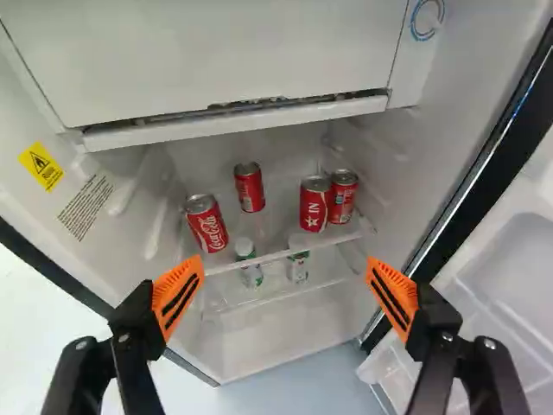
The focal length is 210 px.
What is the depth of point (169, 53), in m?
0.166
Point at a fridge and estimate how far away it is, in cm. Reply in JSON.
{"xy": [135, 101], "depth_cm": 18.1}
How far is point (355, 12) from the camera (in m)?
0.183
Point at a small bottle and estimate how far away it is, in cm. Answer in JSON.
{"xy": [252, 274], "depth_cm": 49.7}
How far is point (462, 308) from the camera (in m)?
0.218
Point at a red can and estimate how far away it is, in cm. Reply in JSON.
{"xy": [204, 218], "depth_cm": 33.6}
